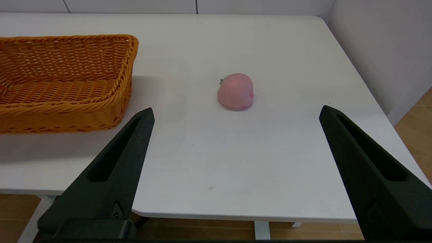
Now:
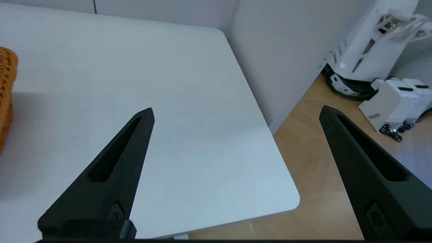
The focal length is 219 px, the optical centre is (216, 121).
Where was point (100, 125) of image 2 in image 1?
[196, 103]
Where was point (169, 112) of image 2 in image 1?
[262, 95]
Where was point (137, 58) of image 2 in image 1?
[231, 47]
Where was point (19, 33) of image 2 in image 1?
[140, 34]
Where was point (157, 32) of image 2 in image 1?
[251, 24]
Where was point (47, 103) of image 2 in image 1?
[155, 84]
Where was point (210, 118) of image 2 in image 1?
[309, 103]
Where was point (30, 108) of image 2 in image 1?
[143, 88]
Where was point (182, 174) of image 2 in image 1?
[276, 157]
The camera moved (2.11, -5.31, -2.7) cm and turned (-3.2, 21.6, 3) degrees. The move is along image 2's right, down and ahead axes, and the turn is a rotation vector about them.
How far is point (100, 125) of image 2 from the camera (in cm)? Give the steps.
In image 1: (196, 103)
Lens distortion: small
Without the rotation = (196, 103) rotated by (3.2, -21.6, -3) degrees = (103, 91)
Disparity in y = 91 - 125 = -34 px
Pixels from centre = 91 - 121 = -30 px
Depth = (focal length × move down - pixels from centre × move ahead) / disparity = (219 × (-5.31) - (-30) × (-2.7)) / (-34) = (-1162.89 - 81) / (-34) = -1243.89 / (-34) = 36.6 cm
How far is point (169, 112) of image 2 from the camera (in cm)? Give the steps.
In image 1: (262, 95)
Lens distortion: small
Without the rotation = (262, 95) rotated by (3.2, -21.6, -3) degrees = (177, 82)
Disparity in y = 82 - 112 = -30 px
Pixels from centre = 82 - 121 = -39 px
Depth = (focal length × move down - pixels from centre × move ahead) / disparity = (219 × (-5.31) - (-39) × (-2.7)) / (-30) = (-1162.89 - 105.3) / (-30) = -1268.19 / (-30) = 42.3 cm
